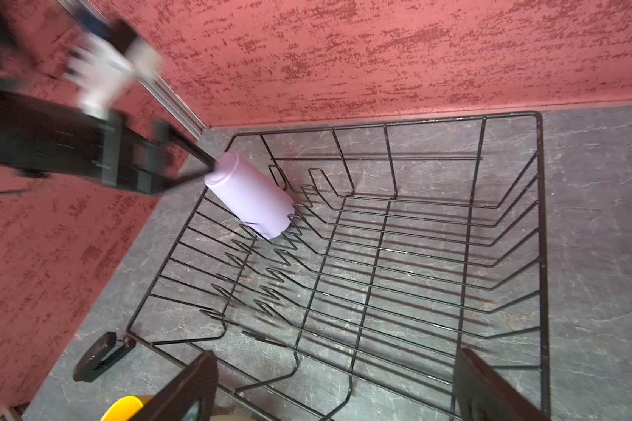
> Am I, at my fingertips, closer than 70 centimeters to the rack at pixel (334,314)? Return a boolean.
true
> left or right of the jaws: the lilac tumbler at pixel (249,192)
left
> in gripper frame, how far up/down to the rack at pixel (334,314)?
0.185 meters down
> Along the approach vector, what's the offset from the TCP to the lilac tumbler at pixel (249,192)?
0.282 meters
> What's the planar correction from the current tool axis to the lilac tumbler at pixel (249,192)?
0.122 meters left / 0.041 meters down
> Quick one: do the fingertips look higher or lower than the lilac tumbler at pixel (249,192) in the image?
lower
